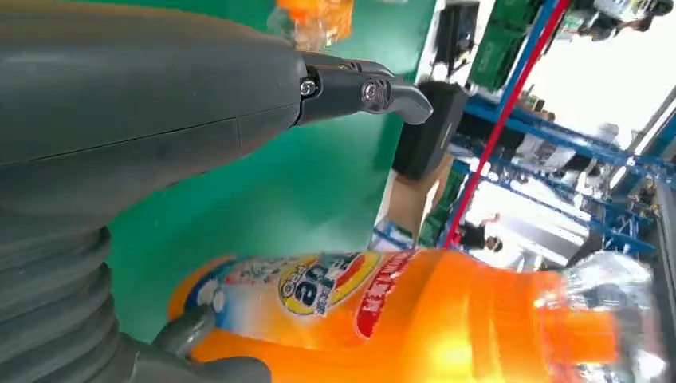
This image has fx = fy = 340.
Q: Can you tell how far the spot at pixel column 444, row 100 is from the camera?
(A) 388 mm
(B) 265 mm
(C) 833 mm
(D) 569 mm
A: C
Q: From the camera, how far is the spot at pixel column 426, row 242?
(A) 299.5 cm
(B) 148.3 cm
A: A
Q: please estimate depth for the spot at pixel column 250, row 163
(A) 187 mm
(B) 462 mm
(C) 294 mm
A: B
